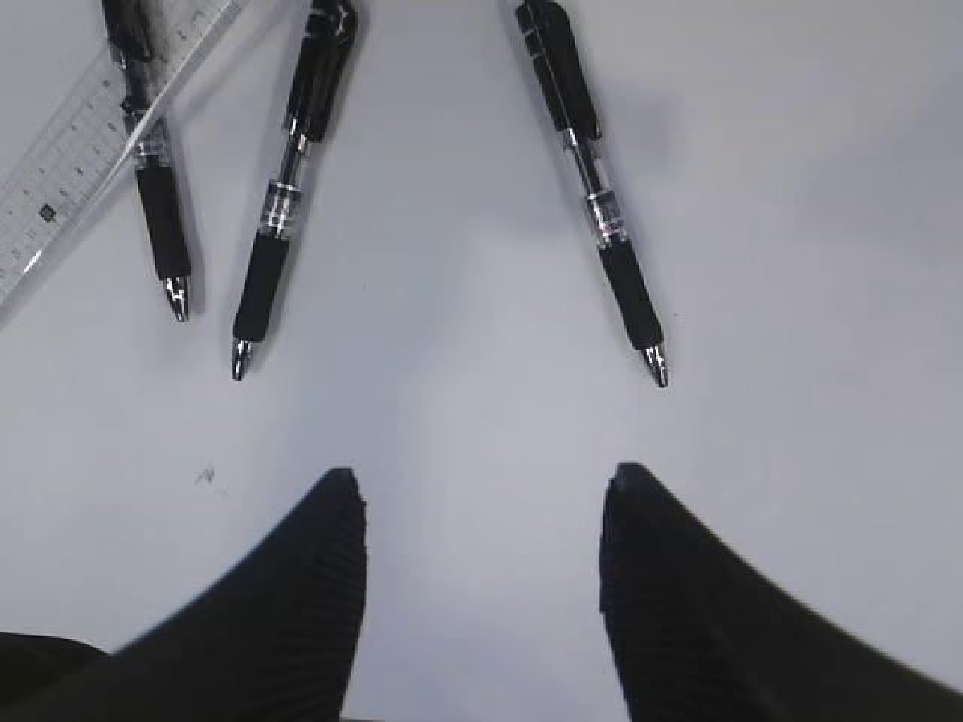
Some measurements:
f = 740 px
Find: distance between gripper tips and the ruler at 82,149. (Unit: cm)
about 21.3 centimetres
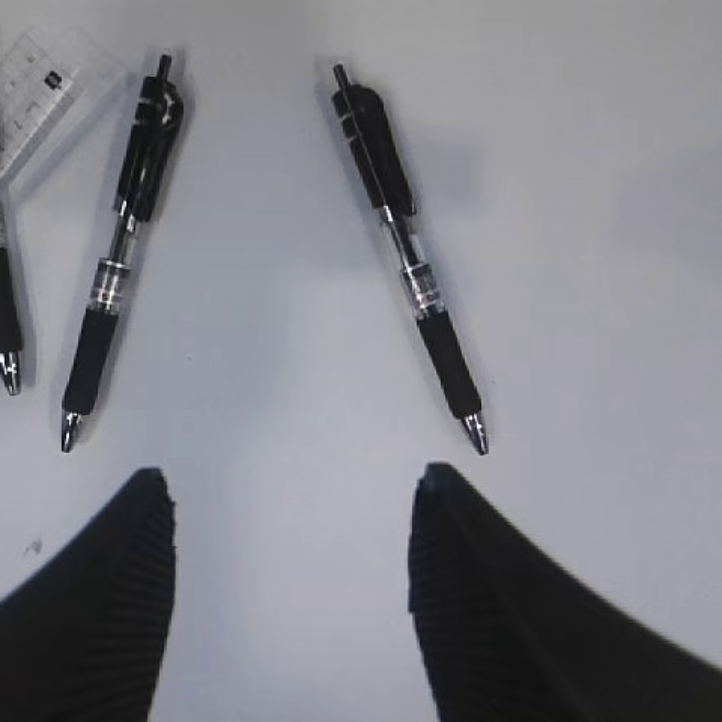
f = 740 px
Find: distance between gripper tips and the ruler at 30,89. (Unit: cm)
about 19.5 centimetres
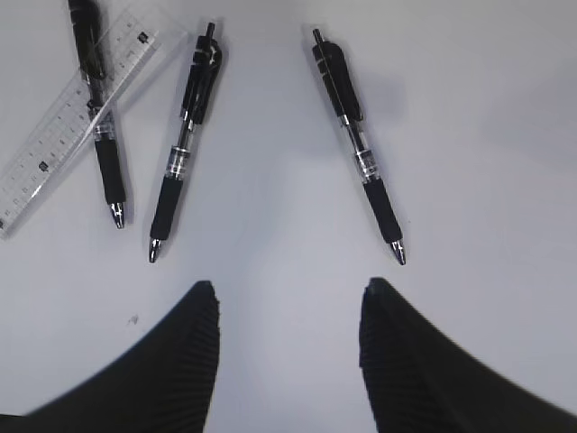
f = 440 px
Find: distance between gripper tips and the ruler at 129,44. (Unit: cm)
about 19.6 centimetres
